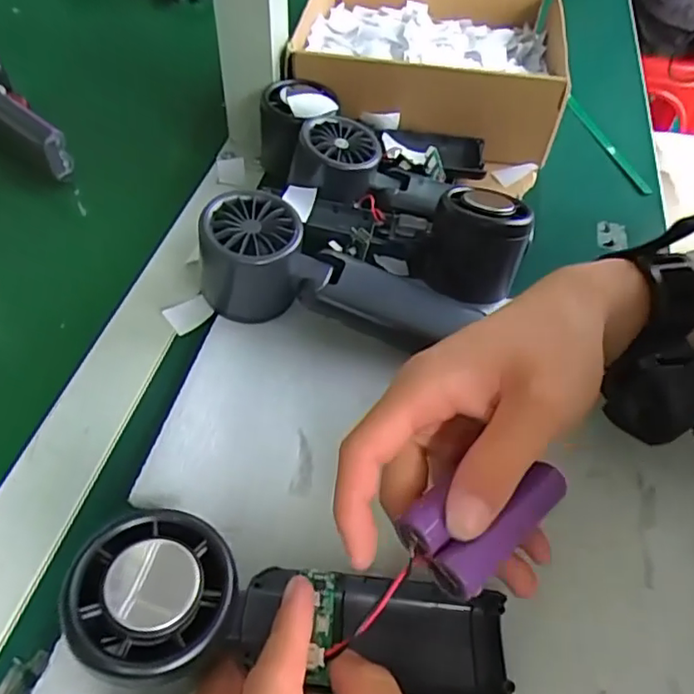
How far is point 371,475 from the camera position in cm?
20.8

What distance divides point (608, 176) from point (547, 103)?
0.261 ft

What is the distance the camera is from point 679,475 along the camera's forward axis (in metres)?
0.290

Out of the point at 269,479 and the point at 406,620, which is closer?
the point at 406,620

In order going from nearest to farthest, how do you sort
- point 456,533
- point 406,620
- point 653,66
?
point 456,533
point 406,620
point 653,66

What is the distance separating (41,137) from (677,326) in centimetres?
41.1

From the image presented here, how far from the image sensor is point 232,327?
335 millimetres

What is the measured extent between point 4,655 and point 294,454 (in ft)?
0.474

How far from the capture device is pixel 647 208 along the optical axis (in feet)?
1.461

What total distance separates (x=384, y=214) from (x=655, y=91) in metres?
1.236

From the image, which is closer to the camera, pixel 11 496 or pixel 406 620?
pixel 406 620

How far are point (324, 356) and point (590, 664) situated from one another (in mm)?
189

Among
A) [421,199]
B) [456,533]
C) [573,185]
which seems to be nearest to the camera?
[456,533]

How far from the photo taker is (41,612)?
0.248 metres

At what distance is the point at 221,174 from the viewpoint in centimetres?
43.7

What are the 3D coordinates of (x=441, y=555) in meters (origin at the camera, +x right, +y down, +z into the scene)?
(0.033, 0.074, 0.207)

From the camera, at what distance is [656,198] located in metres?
0.453

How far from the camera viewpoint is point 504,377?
0.703 feet

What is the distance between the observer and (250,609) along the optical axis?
21.7 centimetres

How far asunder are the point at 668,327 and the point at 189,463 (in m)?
0.237

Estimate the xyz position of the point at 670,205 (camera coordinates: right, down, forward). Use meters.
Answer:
(0.597, -0.261, 1.079)

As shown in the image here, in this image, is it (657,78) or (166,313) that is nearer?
(166,313)

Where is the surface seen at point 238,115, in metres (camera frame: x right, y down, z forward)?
(-0.083, -0.179, 0.452)
